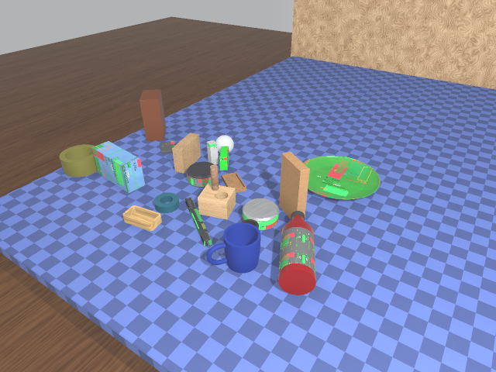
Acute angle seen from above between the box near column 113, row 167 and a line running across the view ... 42 deg
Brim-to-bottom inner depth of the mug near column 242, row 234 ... 71 millimetres
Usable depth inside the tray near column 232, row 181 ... 8 millimetres
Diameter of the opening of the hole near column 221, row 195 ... 32 millimetres
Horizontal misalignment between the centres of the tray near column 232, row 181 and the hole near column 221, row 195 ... 124 millimetres
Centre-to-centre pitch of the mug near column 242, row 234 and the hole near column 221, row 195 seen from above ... 173 millimetres
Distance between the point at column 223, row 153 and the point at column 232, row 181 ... 98 millimetres
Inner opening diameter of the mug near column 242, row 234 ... 64 millimetres
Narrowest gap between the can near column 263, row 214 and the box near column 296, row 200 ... 23 millimetres
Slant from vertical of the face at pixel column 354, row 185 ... 90 deg
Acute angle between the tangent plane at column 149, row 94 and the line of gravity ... 90 deg
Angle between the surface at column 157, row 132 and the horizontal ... 90 deg
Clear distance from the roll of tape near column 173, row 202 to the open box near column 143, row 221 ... 22 millimetres
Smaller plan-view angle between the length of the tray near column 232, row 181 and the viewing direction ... 21 deg
